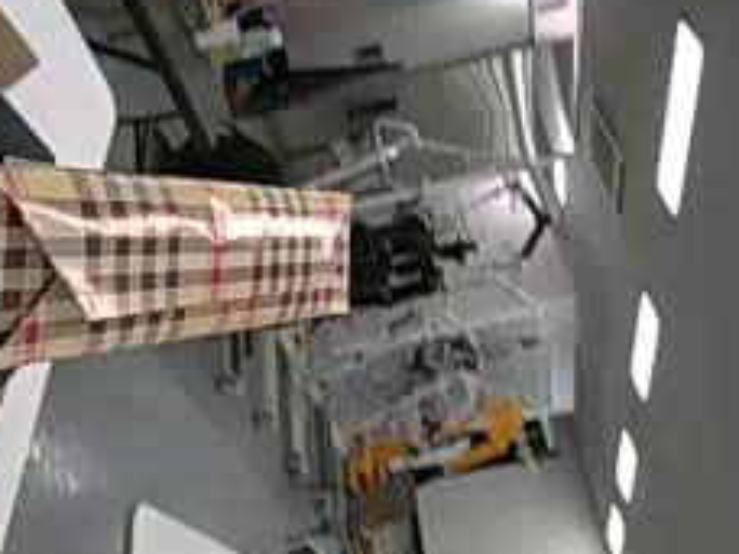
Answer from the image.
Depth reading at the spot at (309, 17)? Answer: approx. 5.16m
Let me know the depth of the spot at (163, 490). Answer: approx. 2.68m
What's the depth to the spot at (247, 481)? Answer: approx. 3.63m
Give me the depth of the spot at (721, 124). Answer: approx. 3.70m
